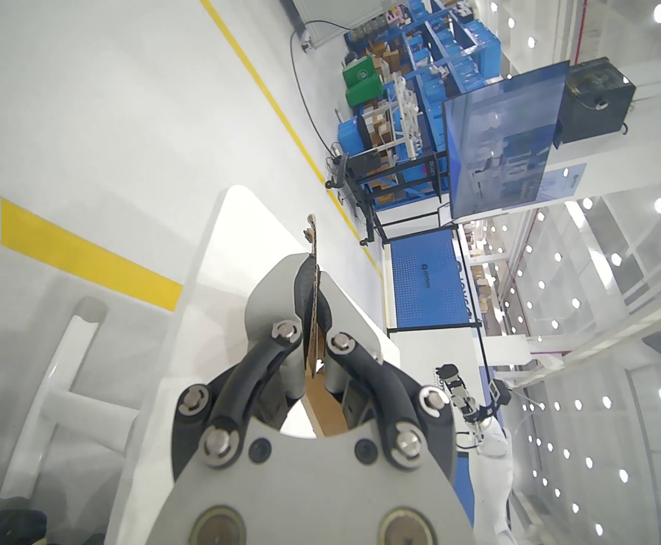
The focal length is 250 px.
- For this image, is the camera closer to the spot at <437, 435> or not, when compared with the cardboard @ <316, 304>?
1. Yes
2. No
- 1
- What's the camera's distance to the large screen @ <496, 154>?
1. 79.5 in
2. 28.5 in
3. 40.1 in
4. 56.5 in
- 1
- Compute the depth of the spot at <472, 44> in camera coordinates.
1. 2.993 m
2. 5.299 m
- 1
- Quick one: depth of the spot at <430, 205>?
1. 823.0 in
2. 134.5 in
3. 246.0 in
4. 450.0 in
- 2
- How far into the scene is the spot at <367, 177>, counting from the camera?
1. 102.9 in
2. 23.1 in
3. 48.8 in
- 1
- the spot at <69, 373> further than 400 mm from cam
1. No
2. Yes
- 2
